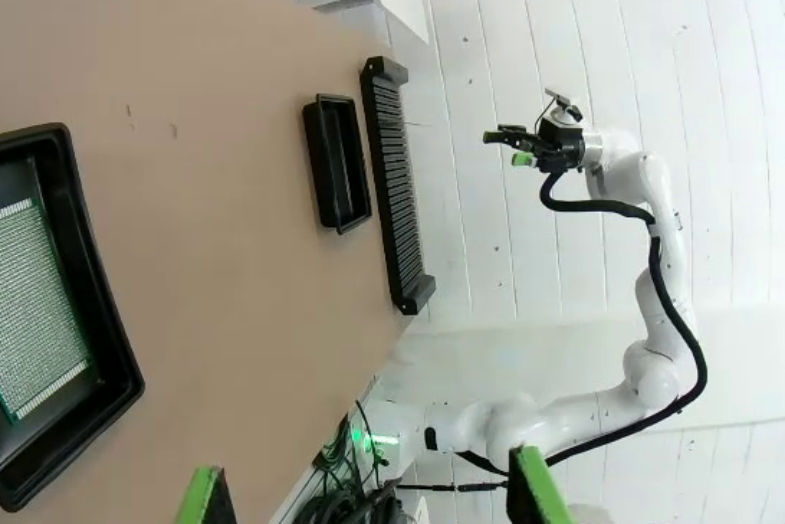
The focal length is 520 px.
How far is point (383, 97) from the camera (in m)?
0.900
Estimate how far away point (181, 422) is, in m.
0.402
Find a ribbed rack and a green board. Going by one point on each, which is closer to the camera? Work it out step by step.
Ribbed rack: at (398, 184), depth ≈ 98.1 cm
Green board: at (10, 308), depth ≈ 25.4 cm
Comparison: 25.4 < 98.1
Closer to the camera: green board
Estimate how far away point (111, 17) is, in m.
0.322
